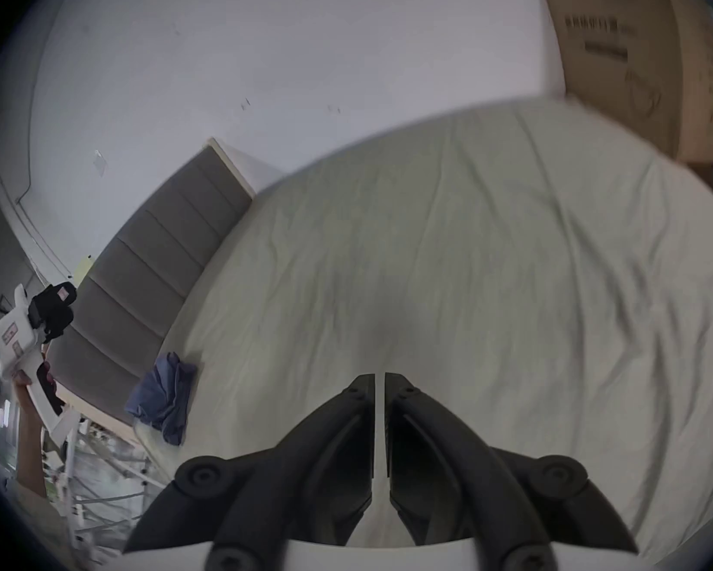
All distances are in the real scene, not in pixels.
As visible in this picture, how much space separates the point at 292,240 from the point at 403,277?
13.35 inches

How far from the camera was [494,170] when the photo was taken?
394 mm

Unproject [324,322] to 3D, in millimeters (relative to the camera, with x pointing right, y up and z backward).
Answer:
(-49, -56, -369)

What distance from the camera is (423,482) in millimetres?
67

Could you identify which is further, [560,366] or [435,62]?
[435,62]

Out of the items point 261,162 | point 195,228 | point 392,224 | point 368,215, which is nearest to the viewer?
point 392,224

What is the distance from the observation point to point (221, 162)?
3.193 feet

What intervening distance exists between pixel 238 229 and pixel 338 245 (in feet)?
2.121

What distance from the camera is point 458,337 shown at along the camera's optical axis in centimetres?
25.8

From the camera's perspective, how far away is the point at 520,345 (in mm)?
214

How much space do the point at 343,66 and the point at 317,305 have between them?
863 mm

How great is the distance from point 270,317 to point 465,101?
95.8 cm

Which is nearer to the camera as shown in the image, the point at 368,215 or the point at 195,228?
the point at 368,215

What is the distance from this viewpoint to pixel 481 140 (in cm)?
48.8

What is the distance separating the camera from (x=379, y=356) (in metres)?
0.292

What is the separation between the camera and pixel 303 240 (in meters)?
0.552

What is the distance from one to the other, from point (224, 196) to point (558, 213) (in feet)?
3.911

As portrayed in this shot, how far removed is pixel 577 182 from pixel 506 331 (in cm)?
31.6

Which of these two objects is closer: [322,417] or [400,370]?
[322,417]

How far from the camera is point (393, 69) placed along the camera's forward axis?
0.644 m

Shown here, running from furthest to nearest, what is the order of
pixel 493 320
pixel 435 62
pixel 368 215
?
pixel 435 62 → pixel 368 215 → pixel 493 320

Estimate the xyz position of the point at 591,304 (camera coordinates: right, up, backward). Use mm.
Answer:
(259, -24, -188)

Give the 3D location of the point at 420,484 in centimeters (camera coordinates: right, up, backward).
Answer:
(2.2, -7.3, -6.9)
